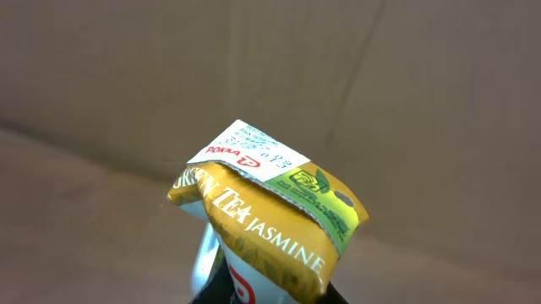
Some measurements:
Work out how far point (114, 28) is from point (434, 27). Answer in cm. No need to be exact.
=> 35
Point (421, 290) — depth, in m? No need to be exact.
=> 0.42
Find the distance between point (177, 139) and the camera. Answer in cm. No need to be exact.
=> 44
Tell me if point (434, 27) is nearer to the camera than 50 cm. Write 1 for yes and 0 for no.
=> 1
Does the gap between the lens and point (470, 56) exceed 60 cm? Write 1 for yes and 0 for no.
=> 0
